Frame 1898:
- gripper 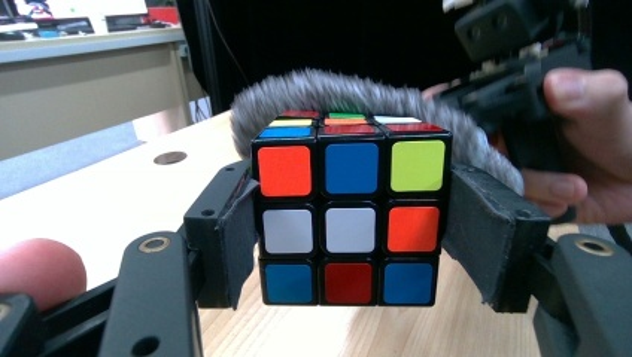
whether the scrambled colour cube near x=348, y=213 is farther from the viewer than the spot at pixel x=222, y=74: No.
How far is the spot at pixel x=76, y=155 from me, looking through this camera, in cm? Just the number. 172.0
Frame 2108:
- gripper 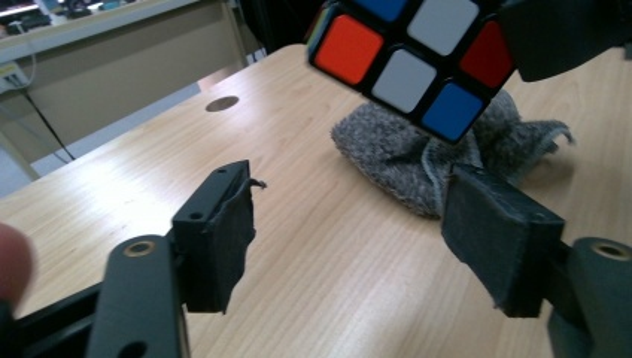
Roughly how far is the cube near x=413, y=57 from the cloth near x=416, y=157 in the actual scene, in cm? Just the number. 10.4
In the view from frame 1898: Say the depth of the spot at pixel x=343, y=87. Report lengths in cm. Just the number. 15.2
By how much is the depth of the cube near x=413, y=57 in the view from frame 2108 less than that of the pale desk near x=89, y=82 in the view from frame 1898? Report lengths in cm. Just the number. 131.1
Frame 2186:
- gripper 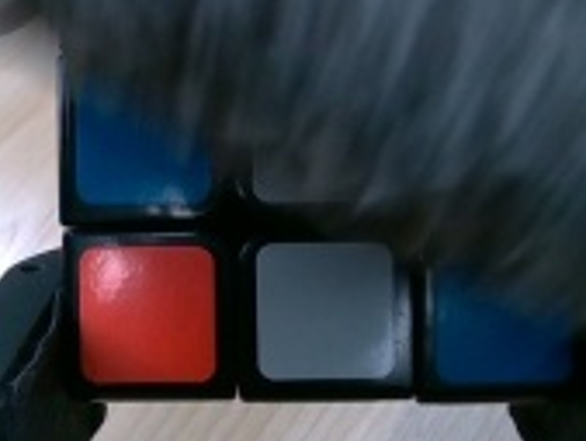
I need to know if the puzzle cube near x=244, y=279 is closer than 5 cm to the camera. No.
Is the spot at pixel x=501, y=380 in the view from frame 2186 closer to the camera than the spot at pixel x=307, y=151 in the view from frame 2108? Yes.
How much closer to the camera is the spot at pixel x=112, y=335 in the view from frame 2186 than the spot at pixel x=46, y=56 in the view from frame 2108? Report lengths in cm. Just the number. 112.4
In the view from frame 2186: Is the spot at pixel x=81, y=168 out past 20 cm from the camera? No.
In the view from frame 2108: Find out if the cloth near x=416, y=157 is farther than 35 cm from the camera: No.
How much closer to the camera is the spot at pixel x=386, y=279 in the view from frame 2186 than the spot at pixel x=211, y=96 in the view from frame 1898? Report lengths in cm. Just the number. 149.7
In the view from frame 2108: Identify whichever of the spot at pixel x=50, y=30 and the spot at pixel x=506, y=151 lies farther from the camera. spot at pixel x=50, y=30
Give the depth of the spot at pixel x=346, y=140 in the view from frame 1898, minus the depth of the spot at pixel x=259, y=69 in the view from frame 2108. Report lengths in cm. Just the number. -47.1
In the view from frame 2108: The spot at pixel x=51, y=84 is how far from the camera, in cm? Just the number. 123.8
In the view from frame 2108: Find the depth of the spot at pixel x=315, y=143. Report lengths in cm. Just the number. 32.5
